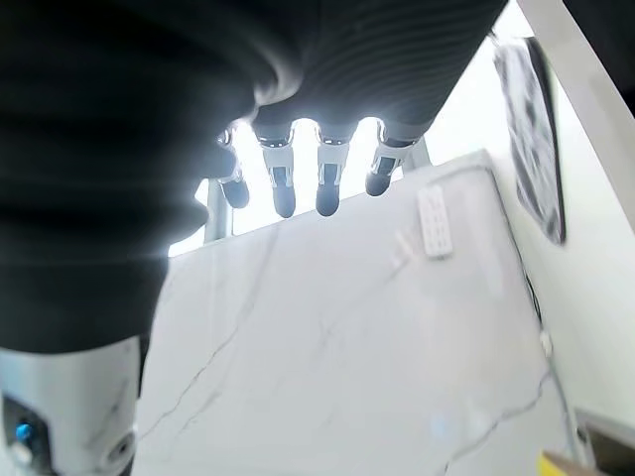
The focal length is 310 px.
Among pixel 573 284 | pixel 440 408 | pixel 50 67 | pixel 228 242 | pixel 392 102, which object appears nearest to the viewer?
pixel 50 67

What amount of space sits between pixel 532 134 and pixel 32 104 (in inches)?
21.55

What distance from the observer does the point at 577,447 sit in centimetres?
65.2

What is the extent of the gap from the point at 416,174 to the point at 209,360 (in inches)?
38.88

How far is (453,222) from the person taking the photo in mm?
912

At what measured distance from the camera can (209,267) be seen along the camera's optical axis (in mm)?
1318

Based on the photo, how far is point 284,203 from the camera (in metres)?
0.17

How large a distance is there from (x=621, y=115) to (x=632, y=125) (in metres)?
0.01

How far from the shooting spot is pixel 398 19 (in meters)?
0.07

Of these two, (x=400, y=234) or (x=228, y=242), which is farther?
(x=228, y=242)

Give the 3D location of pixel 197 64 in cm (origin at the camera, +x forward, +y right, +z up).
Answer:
(5.4, -1.9, 3.3)

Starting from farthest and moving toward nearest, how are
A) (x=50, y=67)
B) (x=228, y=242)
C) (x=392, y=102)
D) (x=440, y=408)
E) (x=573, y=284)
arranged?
(x=228, y=242), (x=440, y=408), (x=573, y=284), (x=392, y=102), (x=50, y=67)

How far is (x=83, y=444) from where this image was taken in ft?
0.20

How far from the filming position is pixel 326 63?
75 mm

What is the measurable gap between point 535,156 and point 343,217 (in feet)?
2.22

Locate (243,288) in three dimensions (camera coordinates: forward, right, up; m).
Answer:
(1.206, -0.238, -0.129)

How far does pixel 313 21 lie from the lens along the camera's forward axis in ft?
0.21

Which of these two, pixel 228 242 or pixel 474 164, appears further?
pixel 228 242

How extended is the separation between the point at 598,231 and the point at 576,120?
0.395 ft

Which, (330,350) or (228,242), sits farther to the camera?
(228,242)

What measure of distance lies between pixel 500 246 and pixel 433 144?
0.40 metres

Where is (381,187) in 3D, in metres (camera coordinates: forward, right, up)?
(0.180, 0.044, 0.039)

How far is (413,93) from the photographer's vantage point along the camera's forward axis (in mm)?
86
